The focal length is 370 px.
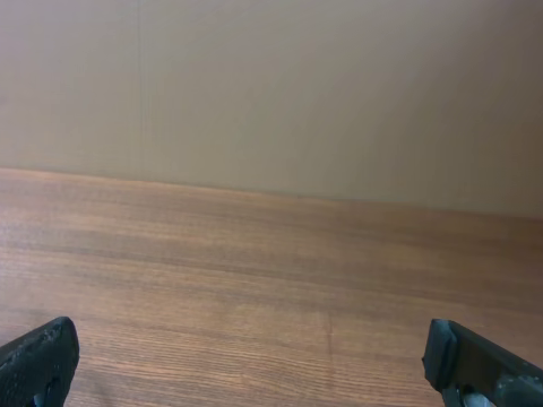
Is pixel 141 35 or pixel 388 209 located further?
pixel 388 209

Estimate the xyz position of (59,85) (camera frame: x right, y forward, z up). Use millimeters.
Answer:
(-339, 570, 189)

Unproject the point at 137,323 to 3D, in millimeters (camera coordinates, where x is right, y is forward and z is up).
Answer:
(-125, 337, -112)

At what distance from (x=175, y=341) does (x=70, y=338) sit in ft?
0.83

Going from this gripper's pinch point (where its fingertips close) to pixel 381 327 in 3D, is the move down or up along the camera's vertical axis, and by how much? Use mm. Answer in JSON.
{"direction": "down", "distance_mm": 88}

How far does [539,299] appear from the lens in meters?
0.44

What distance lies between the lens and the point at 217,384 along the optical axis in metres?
0.29

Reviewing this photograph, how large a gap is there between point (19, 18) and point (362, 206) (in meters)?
0.61

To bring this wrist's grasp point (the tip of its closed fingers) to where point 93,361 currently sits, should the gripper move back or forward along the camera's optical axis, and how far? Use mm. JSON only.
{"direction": "forward", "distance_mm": 200}

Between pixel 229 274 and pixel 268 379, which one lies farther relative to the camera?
pixel 229 274

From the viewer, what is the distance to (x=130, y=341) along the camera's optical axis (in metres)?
0.32

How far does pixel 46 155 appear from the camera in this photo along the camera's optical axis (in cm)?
62.0

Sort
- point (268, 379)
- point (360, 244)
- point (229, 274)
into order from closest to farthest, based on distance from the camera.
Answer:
point (268, 379) → point (229, 274) → point (360, 244)

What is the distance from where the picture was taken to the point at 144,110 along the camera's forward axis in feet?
1.92

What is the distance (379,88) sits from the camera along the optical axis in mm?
565

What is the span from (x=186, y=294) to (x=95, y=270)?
11.0cm

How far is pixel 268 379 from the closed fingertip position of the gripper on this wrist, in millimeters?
231

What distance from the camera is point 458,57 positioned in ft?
1.78

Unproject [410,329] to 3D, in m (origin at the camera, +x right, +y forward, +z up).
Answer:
(0.137, 0.368, -0.125)

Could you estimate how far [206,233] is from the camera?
1.624 feet

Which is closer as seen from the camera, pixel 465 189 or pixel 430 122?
pixel 430 122

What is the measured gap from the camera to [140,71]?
56.0 centimetres

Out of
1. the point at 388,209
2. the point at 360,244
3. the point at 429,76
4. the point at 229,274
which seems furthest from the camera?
the point at 388,209

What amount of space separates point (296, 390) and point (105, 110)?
51.2cm

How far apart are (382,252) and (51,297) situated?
394mm

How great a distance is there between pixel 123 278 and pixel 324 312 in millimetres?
217

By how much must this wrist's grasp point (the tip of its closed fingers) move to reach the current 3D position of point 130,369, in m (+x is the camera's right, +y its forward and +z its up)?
(-0.111, 0.197, -0.100)
